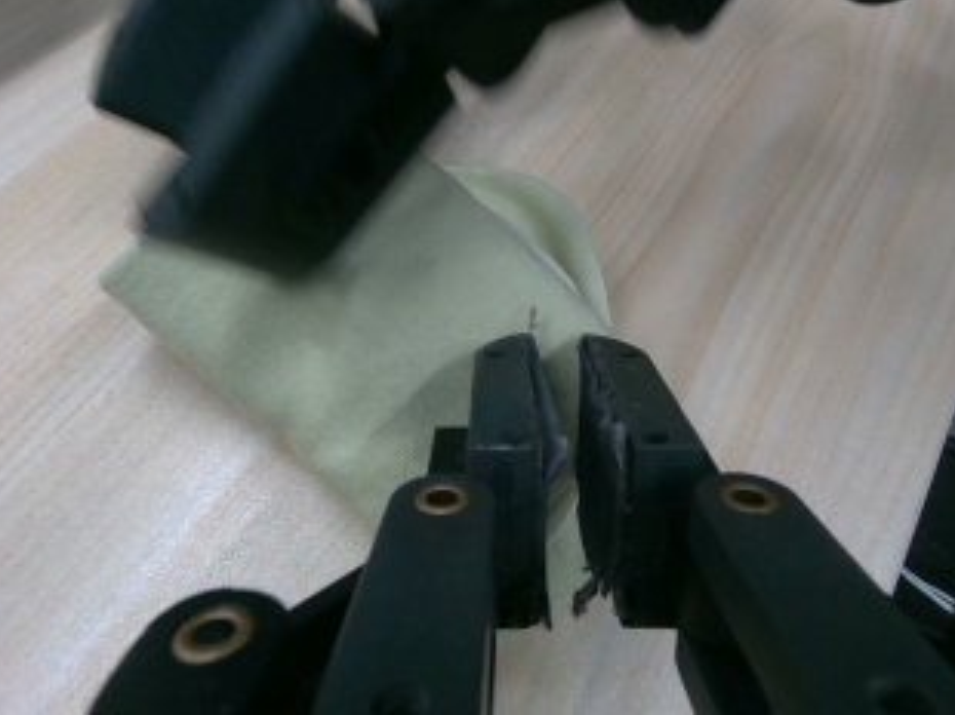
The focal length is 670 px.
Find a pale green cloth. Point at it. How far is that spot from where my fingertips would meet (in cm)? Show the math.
Where the fingertips would meet: at (562, 390), depth ≈ 11.4 cm
Pale green cloth: at (334, 349), depth ≈ 11.7 cm
Forward = object depth − fingertip depth = 11.7 − 11.4 = 0.3 cm
Right of the fingertips ≈ -3.9 cm
Down from the fingertips ≈ -0.7 cm
Total distance = √(forward² + right² + down²) = √(0.3² + (-3.9)² + (-0.7)²) = 4.0 cm
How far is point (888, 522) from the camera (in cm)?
12.8
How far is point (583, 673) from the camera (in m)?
0.112
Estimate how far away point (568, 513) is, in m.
0.099
